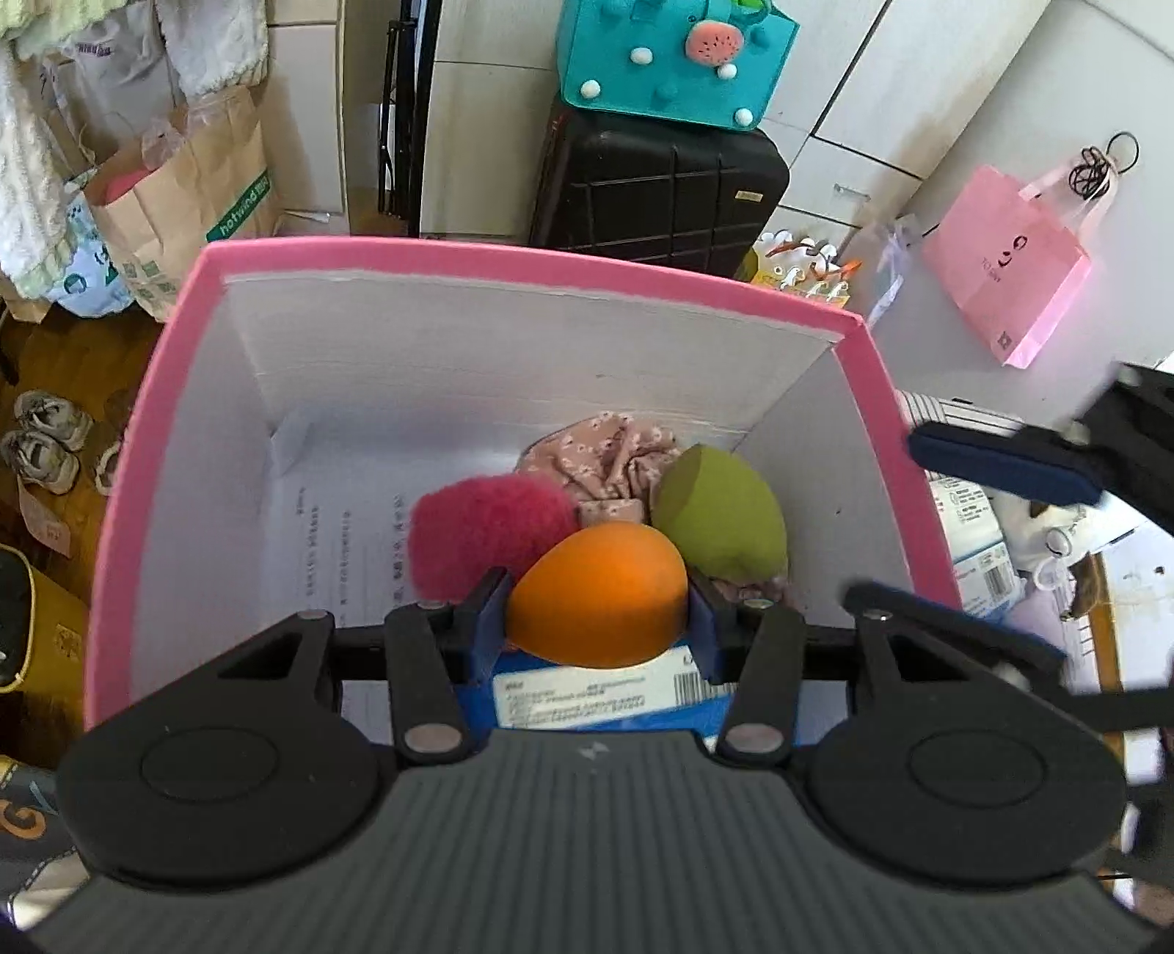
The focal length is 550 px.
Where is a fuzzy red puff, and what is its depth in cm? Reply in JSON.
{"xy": [478, 525], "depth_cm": 16.1}
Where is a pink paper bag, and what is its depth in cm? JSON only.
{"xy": [1004, 256], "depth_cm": 70.7}
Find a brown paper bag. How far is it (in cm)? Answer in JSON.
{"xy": [213, 190], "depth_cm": 61.2}
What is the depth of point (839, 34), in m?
0.65
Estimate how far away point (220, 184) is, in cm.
62.3
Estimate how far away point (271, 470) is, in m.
0.19
